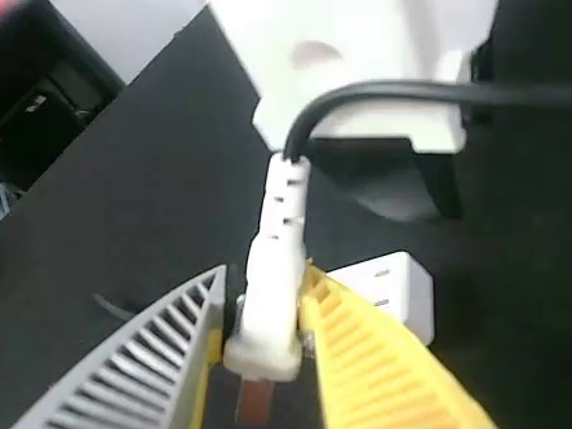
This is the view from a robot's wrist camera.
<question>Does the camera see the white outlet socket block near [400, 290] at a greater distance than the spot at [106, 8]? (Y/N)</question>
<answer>N</answer>
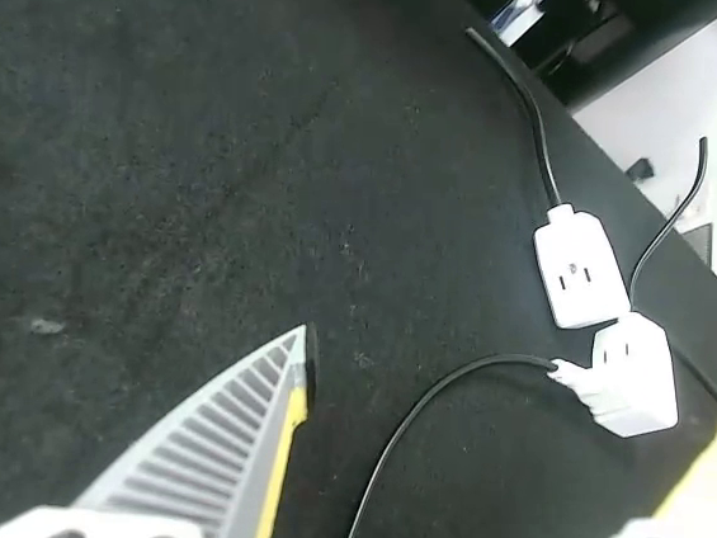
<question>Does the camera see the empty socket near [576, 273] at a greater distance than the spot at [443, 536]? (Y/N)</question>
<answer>Y</answer>
